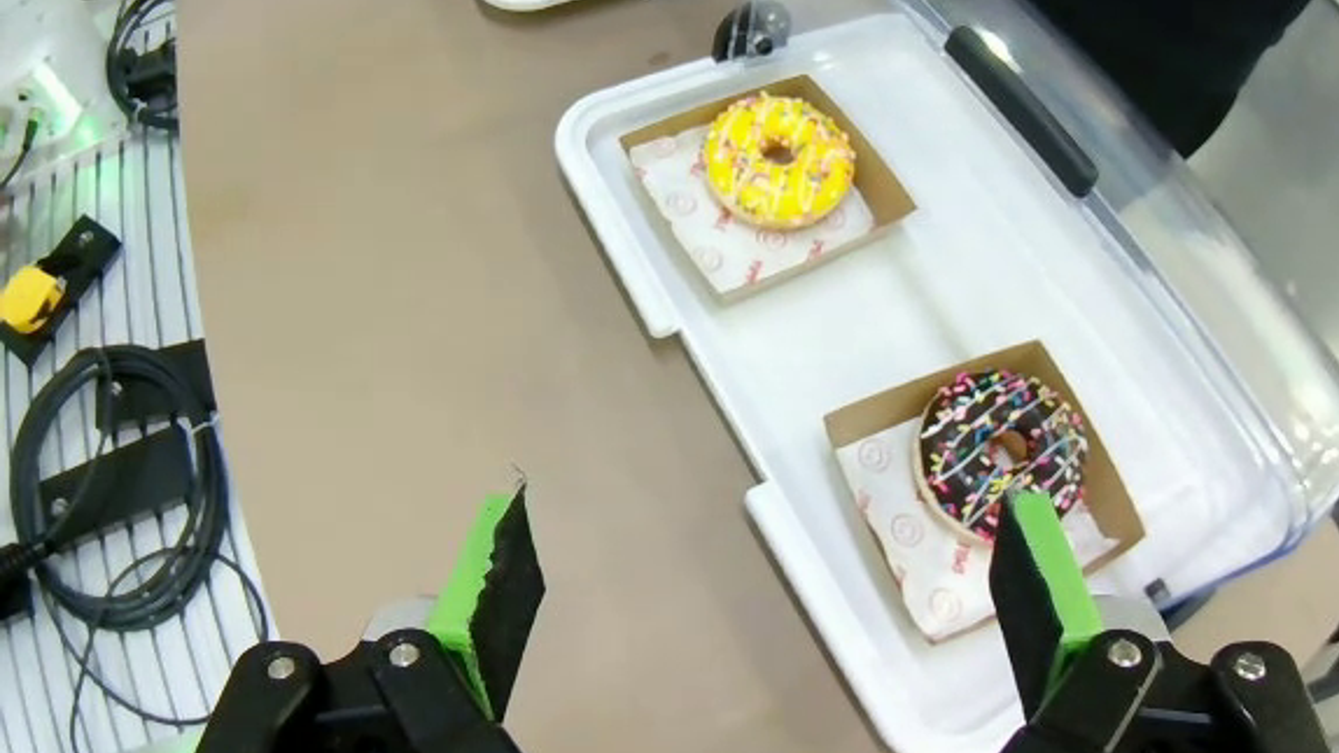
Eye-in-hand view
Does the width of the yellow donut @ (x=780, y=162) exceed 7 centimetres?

Yes.

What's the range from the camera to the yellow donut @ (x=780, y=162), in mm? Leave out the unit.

519

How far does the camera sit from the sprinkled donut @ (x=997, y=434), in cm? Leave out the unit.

42

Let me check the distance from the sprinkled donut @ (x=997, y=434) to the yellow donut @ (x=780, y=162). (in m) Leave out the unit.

0.21

